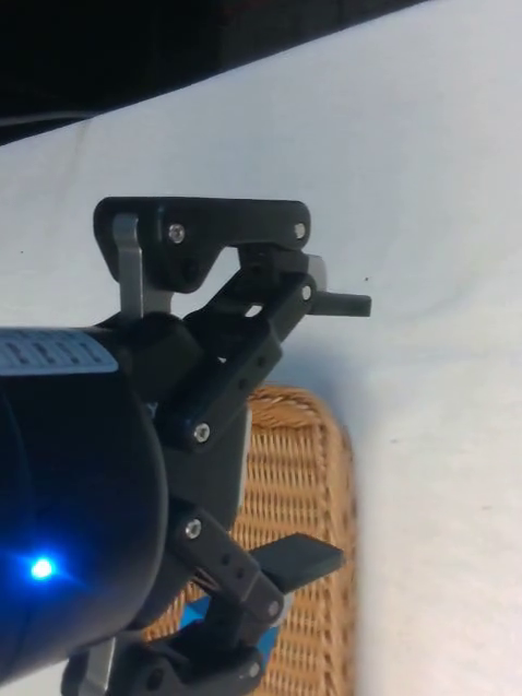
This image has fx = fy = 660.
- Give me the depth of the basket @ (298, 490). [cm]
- 47.3 centimeters
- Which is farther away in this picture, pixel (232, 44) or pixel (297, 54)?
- pixel (232, 44)
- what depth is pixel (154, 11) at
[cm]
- 143.4 centimeters
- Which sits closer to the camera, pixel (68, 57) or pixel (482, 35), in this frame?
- pixel (482, 35)
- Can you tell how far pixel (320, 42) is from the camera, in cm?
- 49.2 centimeters
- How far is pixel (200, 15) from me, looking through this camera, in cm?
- 154.0 centimeters
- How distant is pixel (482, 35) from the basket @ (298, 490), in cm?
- 32.1 centimeters
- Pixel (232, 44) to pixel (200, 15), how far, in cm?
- 9.9 centimeters
